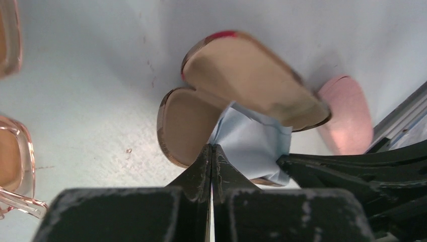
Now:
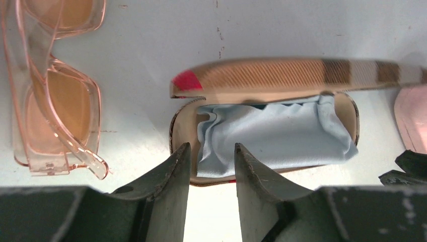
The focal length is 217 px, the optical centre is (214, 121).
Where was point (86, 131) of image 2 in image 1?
[19, 172]
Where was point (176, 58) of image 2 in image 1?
[108, 92]
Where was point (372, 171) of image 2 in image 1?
hidden
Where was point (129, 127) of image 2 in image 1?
[67, 160]
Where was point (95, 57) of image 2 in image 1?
[18, 101]
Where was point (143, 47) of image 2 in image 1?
[71, 86]
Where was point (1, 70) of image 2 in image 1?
out of view
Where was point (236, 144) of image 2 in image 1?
moved
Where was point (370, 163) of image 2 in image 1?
hidden
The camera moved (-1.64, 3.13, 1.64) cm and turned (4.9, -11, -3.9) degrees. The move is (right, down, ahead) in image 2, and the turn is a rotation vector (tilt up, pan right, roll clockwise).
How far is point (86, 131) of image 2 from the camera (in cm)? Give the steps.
In image 1: (19, 172)
Lens distortion: small
With the camera's turn undone = (19, 172) rotated by (-4.9, 11, 3.9) degrees = (78, 173)
Disparity in y = 173 - 131 = 42 px
Pixels from centre = 173 - 121 = 52 px
Depth = (focal length × move down - pixels from centre × move ahead) / disparity = (217 × 3.13 - 52 × 1.64) / 42 = (679.21 - 85.28) / 42 = 593.93 / 42 = 14.1 cm
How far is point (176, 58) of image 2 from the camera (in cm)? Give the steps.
In image 1: (108, 92)
Lens distortion: small
With the camera's turn undone = (108, 92) rotated by (-4.9, 11, 3.9) degrees = (158, 107)
Disparity in y = 107 - 58 = 49 px
Pixels from centre = 107 - 121 = -14 px
Depth = (focal length × move down - pixels from centre × move ahead) / disparity = (217 × 3.13 - (-14) × 1.64) / 49 = (679.21 - (-22.96)) / 49 = 702.17 / 49 = 14.3 cm
